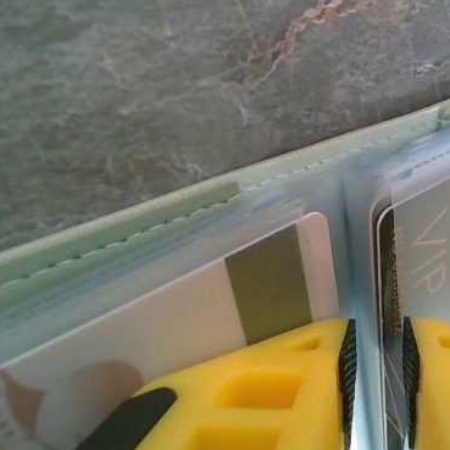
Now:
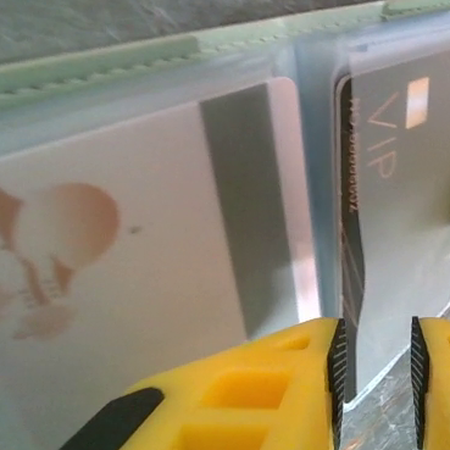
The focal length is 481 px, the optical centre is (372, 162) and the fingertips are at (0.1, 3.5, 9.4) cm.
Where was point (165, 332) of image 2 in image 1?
out of view
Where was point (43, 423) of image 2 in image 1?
out of view
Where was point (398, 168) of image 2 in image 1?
[448, 278]
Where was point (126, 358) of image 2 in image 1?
out of view
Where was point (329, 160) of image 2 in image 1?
[370, 288]
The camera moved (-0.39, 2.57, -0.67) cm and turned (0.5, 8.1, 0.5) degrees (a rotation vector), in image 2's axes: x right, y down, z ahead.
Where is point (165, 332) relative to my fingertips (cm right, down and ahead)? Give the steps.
In image 1: out of view, so can't triangulate
Estimated depth ≈ 8.5 cm
Right of the camera = (x − centre x) × depth / focal length = (165 − 372) × 8.5 / 481 = -3.7 cm
Down from the camera = (y − centre y) × depth / focal length = (332 − 162) × 8.5 / 481 = 3.0 cm
Offset = (right, down, depth) − fingertips = (-3.7, 3.0, 8.5) − (0.1, 3.5, 9.4) = (-3.8, -0.5, -0.9) cm
Is that point where the fingertips would close? maybe
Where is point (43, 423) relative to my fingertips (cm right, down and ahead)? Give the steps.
In image 1: out of view, so can't triangulate
Estimated depth ≈ 7.6 cm
Right of the camera = (x − centre x) × depth / focal length = (43 − 372) × 7.6 / 481 = -5.2 cm
Down from the camera = (y − centre y) × depth / focal length = (423 − 162) × 7.6 / 481 = 4.1 cm
Offset = (right, down, depth) − fingertips = (-5.2, 4.1, 7.6) − (0.1, 3.5, 9.4) = (-5.3, 0.6, -1.8) cm
Is that point where the fingertips would close? no
